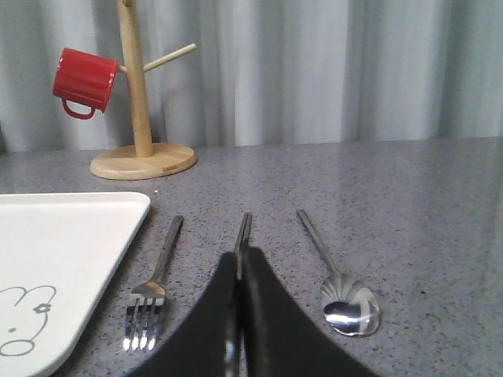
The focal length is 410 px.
State whether the gripper appears to the left or right of the plate at column 48, row 250 in the photo. Format: JSON
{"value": "right"}

To get to the spoon handle at column 302, row 215, must the plate at column 48, row 250 move right or left in the picture? Format: JSON
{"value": "right"}

